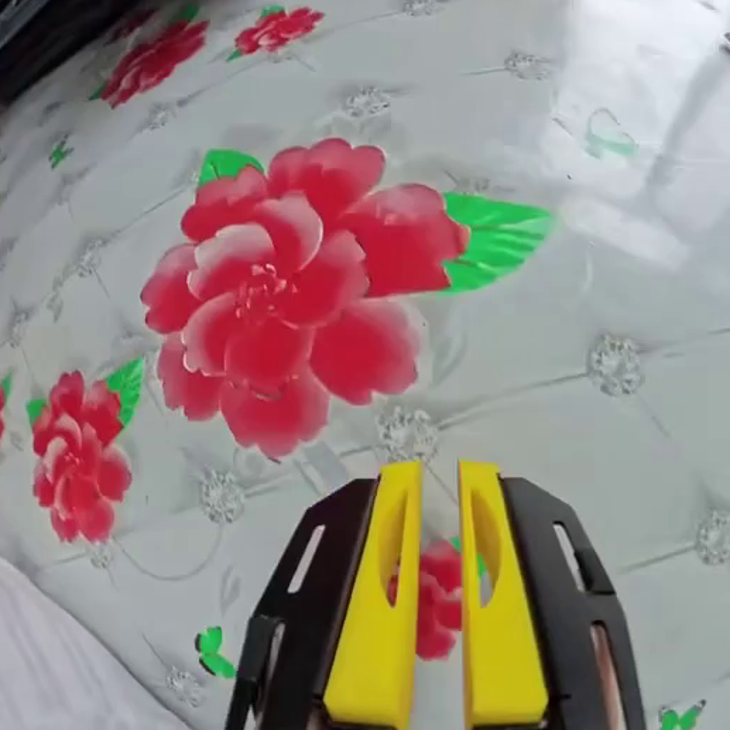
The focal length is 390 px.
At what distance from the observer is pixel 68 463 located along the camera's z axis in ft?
0.750

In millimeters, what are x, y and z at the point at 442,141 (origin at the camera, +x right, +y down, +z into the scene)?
(39, -128, 211)

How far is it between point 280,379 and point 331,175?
0.118 metres

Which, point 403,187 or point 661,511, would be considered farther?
point 403,187

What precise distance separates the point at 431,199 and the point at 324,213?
0.186 ft

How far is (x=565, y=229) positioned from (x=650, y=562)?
0.171 m

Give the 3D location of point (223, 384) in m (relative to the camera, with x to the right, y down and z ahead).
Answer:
(-0.075, 0.008, 0.206)

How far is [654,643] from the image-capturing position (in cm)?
13.0

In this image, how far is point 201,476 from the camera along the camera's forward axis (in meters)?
0.199

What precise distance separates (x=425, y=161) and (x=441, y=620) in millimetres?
237

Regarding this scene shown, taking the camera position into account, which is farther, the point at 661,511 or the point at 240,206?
the point at 240,206

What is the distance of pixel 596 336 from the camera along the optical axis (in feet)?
0.553

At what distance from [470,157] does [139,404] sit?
231 millimetres

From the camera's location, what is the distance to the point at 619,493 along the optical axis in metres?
0.151

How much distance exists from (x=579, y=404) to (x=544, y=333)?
0.120 feet

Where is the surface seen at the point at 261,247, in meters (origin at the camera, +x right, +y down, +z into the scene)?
(-0.057, -0.066, 0.219)

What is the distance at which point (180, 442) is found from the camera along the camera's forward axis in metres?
0.207

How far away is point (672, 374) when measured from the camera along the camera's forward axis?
0.156 metres

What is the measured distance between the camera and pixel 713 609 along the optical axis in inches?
4.93

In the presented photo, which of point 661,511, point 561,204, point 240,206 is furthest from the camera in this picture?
point 240,206

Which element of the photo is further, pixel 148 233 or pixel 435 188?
pixel 148 233

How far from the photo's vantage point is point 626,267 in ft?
0.567

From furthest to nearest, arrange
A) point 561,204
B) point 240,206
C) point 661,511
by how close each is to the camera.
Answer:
point 240,206 → point 561,204 → point 661,511
